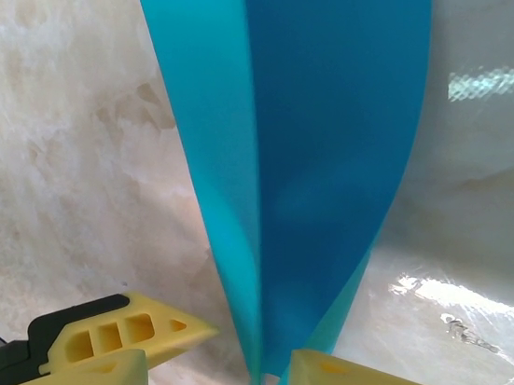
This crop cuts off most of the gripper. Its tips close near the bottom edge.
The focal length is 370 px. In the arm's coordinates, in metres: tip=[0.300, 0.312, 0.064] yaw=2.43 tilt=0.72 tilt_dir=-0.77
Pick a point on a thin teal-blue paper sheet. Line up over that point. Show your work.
Thin teal-blue paper sheet: at (296, 95)
Where the gripper would land: (315, 282)
Error right in the picture ≈ -0.009 m
Error up in the picture ≈ 0.062 m
Picture right, in the arm's axes = (cos(yaw), sin(yaw)) = (cos(2.43), sin(2.43)) = (-0.757, 0.653)
Picture up, in the arm's axes = (-sin(yaw), cos(yaw)) = (-0.653, -0.757)
Move = error right × picture right + error up × picture up = -0.009 × (-0.757, 0.653) + 0.062 × (-0.653, -0.757) = (-0.034, -0.053) m
Goal = tip + move = (0.300, 0.312) + (-0.034, -0.053) = (0.266, 0.259) m
Distance to move = √((-0.034)² + (-0.053)²) = 0.063 m
Lined up already (within 0.02 m)? 0.063 ≥ 0.02, so no
